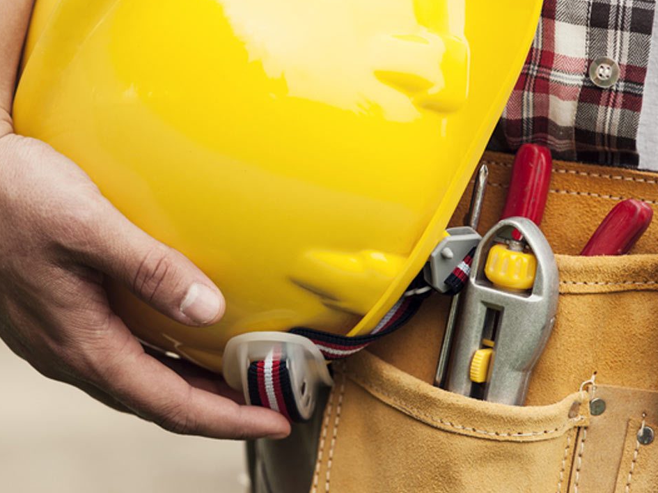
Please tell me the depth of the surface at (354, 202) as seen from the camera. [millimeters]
About 631 millimeters.
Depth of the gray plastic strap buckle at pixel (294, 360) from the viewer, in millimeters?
About 667 millimeters.
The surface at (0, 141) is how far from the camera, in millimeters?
About 647 millimeters.
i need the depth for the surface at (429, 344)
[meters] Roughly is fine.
About 0.69 meters.
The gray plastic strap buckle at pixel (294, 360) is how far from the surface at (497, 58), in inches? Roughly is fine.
About 6 inches.
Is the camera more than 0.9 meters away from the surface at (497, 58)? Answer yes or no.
No.
